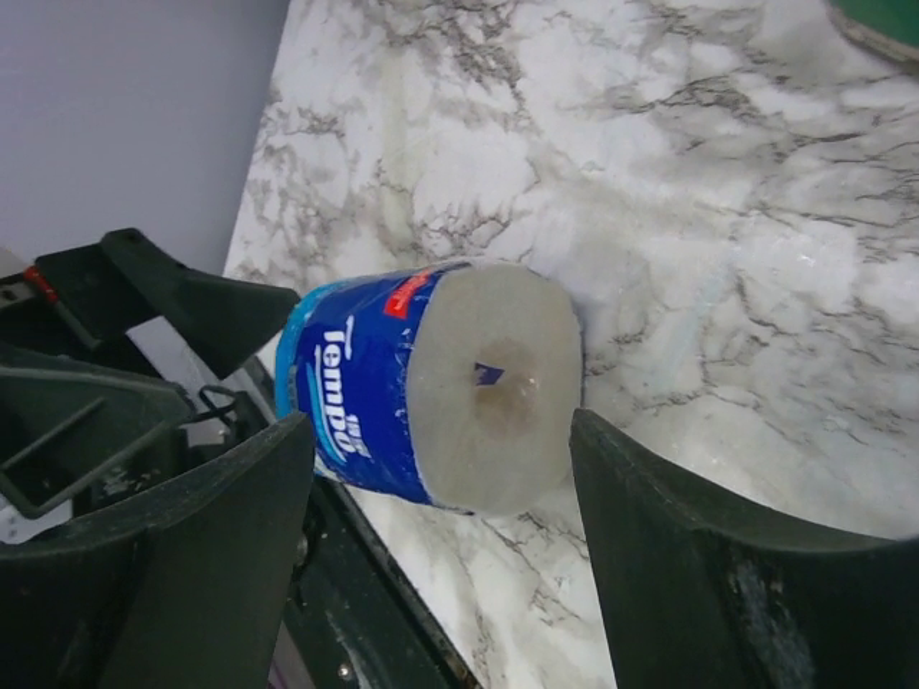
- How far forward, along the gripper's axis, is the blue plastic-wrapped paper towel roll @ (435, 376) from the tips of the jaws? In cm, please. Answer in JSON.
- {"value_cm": 3.7}
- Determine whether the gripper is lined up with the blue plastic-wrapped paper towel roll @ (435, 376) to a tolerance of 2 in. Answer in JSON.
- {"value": true}
